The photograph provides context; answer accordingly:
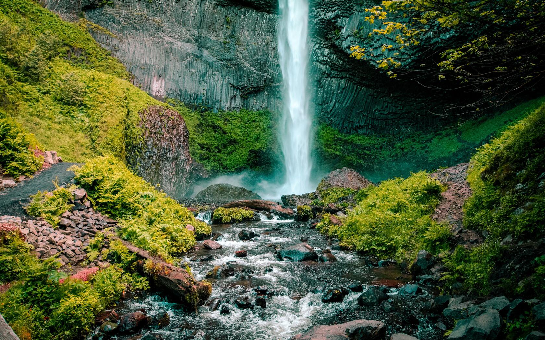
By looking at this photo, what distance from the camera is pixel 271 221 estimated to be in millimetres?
14289

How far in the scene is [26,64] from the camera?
1327cm

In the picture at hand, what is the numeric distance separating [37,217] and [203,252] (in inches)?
163

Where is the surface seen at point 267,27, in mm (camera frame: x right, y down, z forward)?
(-524, -14892, 30250)

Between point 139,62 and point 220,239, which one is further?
point 139,62

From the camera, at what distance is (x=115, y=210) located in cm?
762

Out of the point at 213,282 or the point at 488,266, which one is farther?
the point at 213,282

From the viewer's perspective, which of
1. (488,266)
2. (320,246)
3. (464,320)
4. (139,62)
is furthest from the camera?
(139,62)

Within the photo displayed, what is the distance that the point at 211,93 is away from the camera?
2873 centimetres

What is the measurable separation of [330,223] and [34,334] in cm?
909

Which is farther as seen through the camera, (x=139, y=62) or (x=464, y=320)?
(x=139, y=62)

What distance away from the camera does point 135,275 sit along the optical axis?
584 cm

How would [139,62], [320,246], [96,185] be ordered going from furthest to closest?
[139,62]
[320,246]
[96,185]

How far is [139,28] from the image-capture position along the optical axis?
86.9 ft

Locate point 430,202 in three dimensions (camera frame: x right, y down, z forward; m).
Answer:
(4.78, 0.99, 8.77)

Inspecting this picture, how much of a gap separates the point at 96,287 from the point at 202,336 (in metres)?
2.16

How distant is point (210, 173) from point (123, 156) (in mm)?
11804

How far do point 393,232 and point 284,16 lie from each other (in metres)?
27.7

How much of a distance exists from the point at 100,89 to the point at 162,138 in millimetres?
5057

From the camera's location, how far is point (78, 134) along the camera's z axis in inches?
512

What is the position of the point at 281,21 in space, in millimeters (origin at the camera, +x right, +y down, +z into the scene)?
(888, -15406, 30000)

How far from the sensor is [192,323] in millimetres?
4695

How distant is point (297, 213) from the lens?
1382 centimetres
